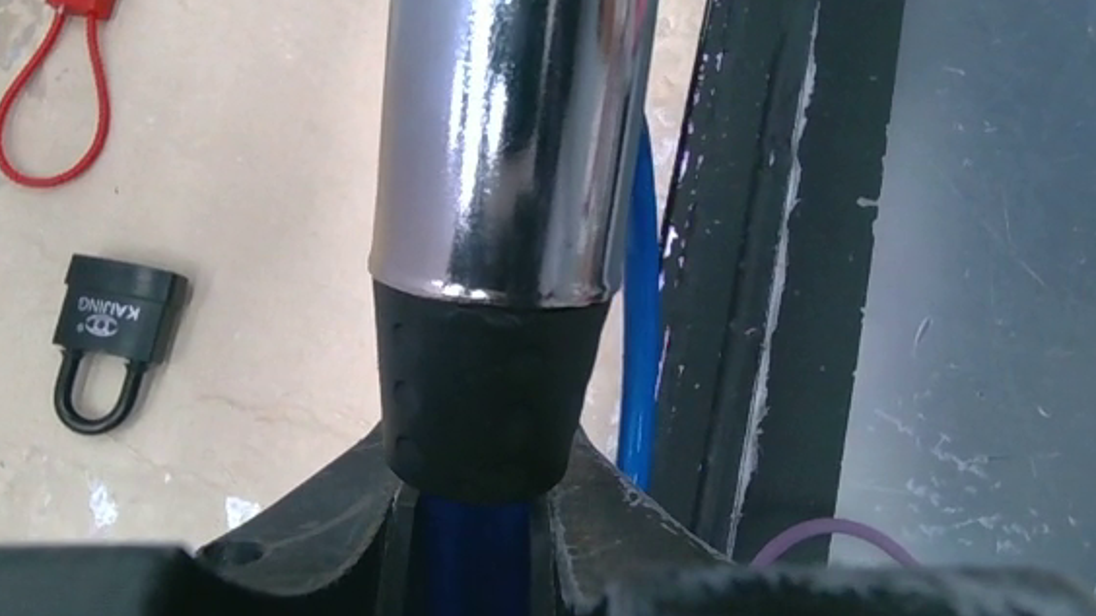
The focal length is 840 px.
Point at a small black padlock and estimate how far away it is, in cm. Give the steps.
Position in the image: (125, 300)
Opposite edges: (95, 434), (130, 265)
Size in the image = √((130 − 95)² + (434 − 265)²) = 173 px
True size ≈ 8.6 cm
Depth = focal length × true size ÷ size in the image = 840 × 8.6 ÷ 173 = 41.8 cm
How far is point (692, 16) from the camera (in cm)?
50.1
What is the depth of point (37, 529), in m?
0.41
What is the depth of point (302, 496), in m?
0.09
